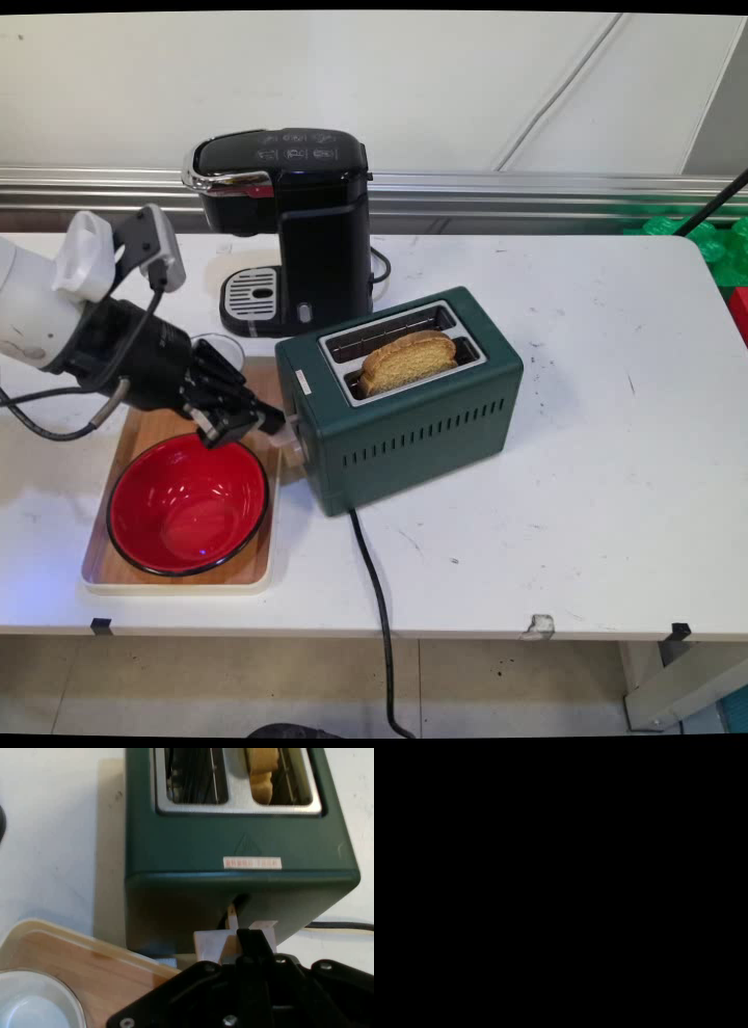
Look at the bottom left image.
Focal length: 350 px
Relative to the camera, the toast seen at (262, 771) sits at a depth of 19.6 centimeters.
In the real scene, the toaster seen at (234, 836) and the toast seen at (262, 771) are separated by 4.2 centimeters, point to point.
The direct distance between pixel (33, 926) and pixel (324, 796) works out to 24.8 centimeters.
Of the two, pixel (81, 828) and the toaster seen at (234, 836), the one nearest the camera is the toaster seen at (234, 836).
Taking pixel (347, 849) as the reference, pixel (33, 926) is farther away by 11.2 centimeters.
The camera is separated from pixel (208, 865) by 17.8 centimeters.
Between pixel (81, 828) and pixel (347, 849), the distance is 26.2 centimeters.
